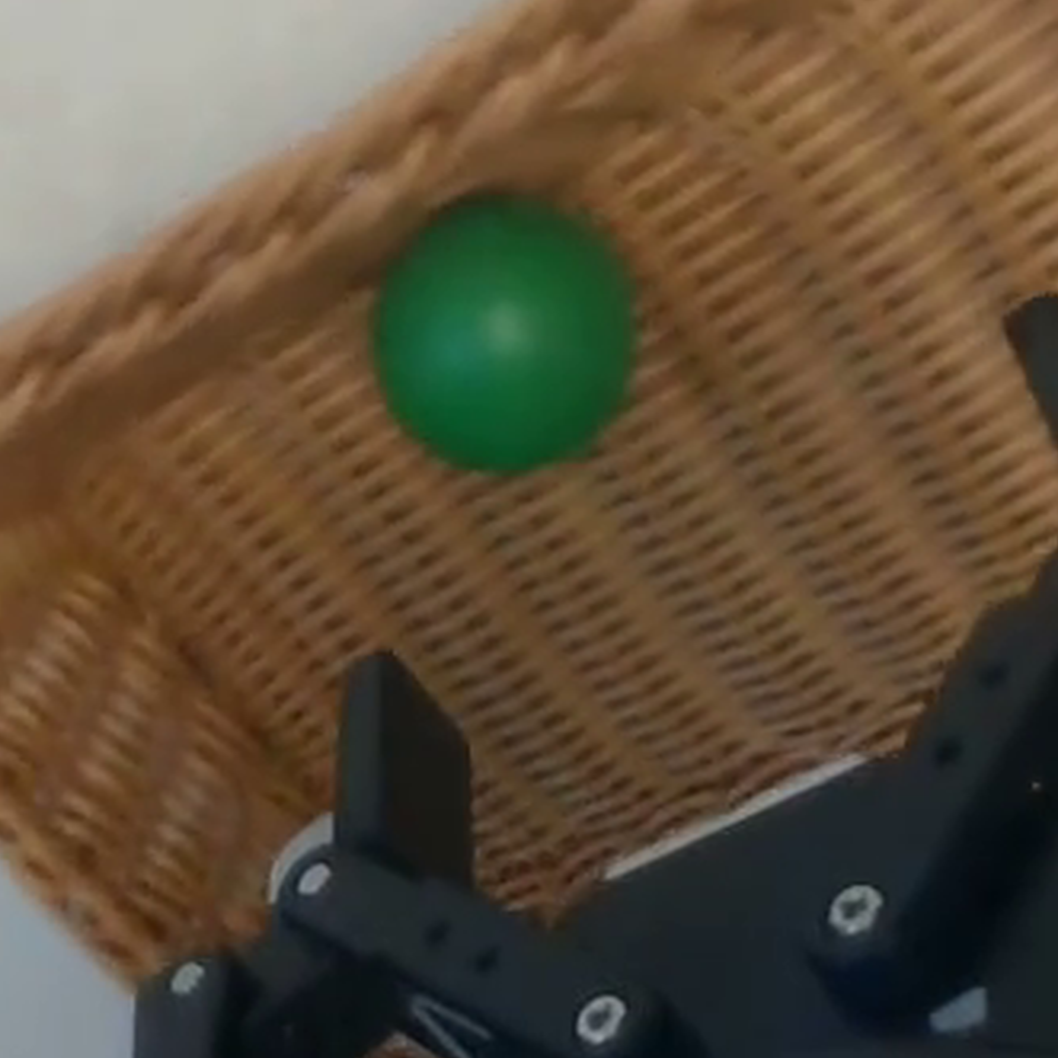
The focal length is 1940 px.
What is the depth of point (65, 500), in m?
0.371
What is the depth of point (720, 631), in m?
0.377
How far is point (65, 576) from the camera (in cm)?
37.8
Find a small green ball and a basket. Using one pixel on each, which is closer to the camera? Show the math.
Small green ball: pixel (503, 327), depth ~ 29.7 cm
Basket: pixel (97, 564), depth ~ 38.2 cm
Compare the depths: 29.7 < 38.2
Closer to the camera: small green ball
